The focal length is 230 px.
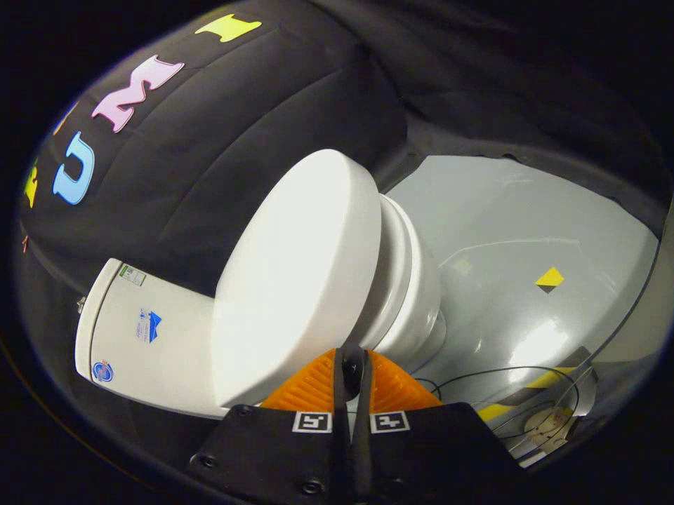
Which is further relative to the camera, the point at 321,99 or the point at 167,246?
the point at 167,246

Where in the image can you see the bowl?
(411, 295)

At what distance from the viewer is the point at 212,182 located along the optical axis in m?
0.70

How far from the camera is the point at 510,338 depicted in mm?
313

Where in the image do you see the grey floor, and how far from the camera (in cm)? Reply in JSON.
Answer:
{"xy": [515, 231], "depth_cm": 42.4}

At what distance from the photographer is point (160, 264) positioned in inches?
30.76

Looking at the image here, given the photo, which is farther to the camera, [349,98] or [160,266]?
[160,266]

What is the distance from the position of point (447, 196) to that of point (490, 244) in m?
0.25

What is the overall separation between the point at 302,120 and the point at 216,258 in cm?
70.9

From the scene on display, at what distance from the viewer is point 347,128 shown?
0.75 meters

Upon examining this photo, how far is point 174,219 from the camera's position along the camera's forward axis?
713mm

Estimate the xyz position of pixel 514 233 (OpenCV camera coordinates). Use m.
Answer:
(0.416, -0.058, 0.424)

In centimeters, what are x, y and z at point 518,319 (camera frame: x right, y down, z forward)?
(34.4, 14.4, 32.0)

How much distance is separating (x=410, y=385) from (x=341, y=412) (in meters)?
0.04

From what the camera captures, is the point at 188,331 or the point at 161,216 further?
the point at 161,216

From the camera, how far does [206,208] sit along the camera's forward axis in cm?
74.9

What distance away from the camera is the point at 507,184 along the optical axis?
493 mm

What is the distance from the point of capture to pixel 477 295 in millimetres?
411

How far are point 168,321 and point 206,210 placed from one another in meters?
0.55

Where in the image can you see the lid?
(298, 273)

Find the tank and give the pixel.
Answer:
[143, 329]
